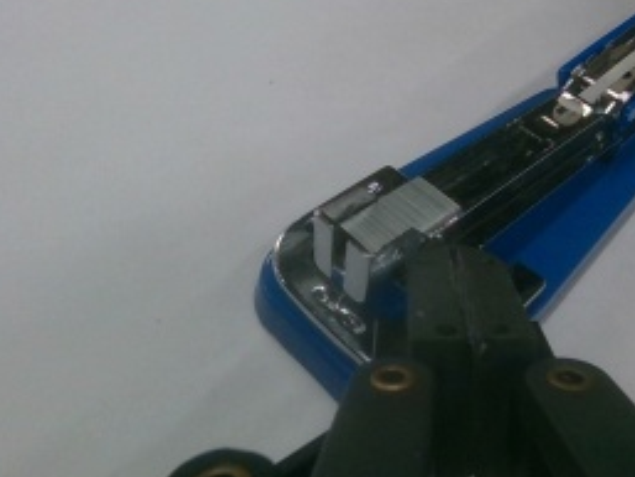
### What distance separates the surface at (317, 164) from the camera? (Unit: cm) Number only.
16.9

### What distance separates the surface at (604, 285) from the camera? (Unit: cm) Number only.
13.7

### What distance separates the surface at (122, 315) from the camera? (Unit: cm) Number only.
13.5

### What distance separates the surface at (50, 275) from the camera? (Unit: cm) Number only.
14.3

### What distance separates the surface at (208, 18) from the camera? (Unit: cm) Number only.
22.6

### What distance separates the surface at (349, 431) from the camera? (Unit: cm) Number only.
6.1

